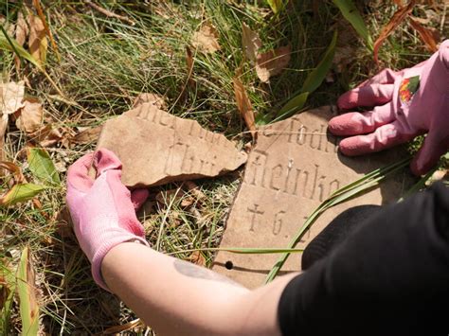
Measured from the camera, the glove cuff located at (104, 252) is 114 centimetres away.
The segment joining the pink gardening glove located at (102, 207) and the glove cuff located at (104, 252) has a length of 7 centimetres.
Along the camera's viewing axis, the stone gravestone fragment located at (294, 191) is 126 centimetres out.
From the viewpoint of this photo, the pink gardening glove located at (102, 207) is 118 centimetres away.
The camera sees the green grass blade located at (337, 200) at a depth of 124 centimetres.
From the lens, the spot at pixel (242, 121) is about 131 centimetres away.
